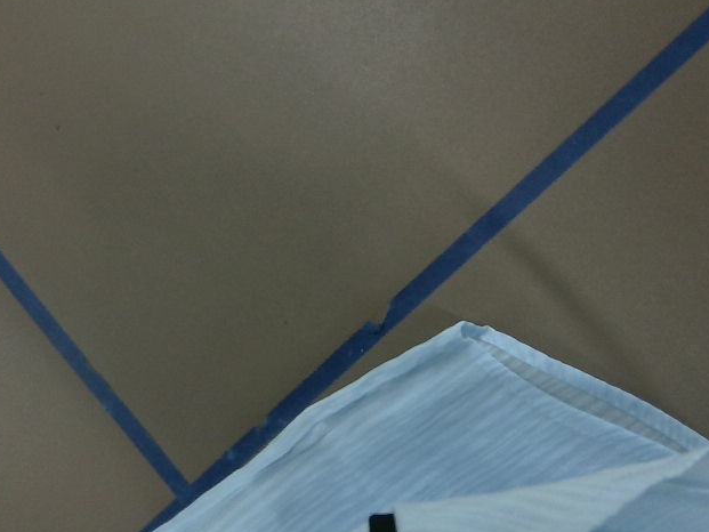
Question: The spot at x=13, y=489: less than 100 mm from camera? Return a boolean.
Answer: false

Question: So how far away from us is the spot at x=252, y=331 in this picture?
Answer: I'd say 245 mm.

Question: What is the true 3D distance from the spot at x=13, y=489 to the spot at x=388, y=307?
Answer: Just about 216 mm.

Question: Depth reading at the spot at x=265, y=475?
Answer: 242 mm.

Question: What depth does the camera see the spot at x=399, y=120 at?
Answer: Looks like 231 mm.

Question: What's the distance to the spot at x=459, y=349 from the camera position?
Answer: Looks like 226 mm.

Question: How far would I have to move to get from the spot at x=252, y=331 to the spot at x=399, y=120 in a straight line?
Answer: Roughly 116 mm.

